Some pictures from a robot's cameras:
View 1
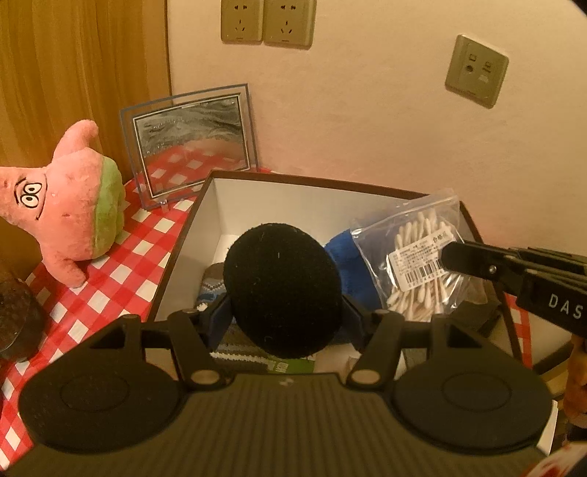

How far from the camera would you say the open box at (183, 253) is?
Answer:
25.6 centimetres.
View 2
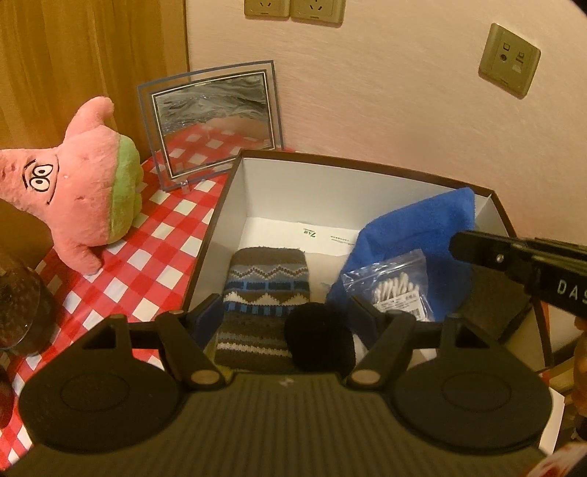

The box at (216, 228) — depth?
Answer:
24.2 centimetres.
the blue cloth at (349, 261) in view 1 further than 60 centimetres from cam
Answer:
no
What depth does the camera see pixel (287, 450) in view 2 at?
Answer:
3.8 centimetres.
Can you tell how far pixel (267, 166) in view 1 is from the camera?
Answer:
I'd say 54.3 centimetres.
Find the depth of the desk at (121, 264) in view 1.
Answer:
34.8 centimetres.
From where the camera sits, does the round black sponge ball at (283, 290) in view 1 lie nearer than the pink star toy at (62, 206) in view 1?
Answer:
yes
